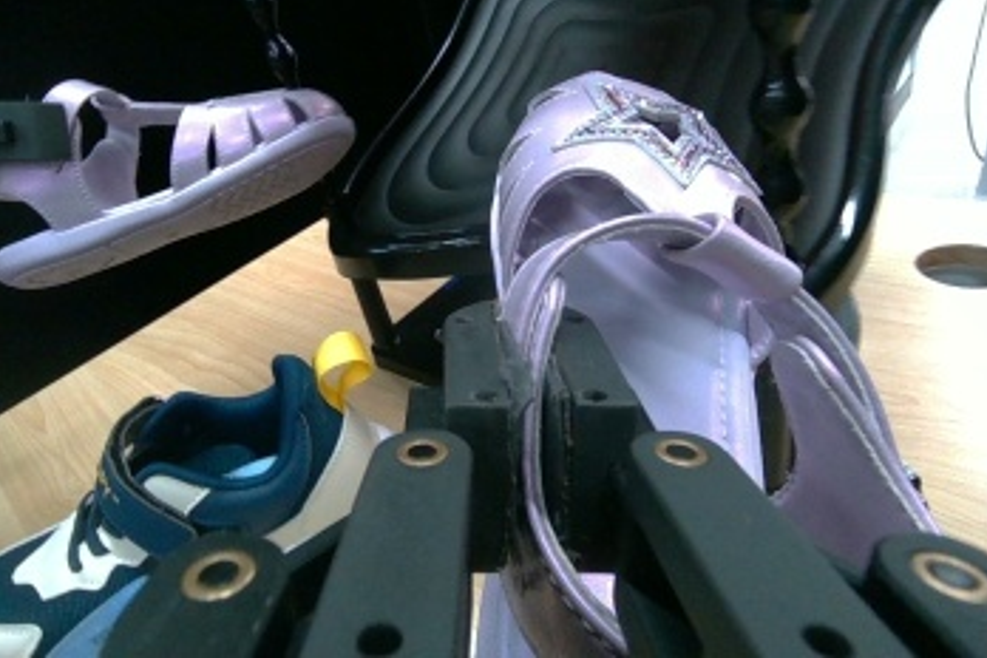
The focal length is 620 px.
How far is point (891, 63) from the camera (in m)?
0.241
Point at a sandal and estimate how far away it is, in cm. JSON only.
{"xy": [265, 140], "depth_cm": 26.5}
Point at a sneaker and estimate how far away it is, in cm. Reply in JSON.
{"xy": [268, 477], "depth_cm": 24.5}
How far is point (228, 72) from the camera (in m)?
1.103
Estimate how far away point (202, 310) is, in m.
0.561
